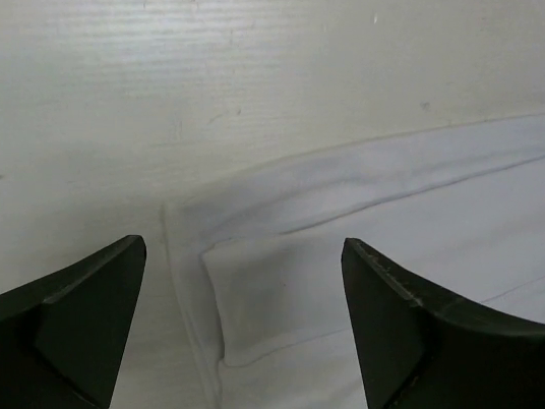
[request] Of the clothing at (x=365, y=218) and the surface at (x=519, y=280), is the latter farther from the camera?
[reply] yes
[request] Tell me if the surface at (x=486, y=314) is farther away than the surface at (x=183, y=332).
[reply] no
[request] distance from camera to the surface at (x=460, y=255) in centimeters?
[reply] 24.2 cm
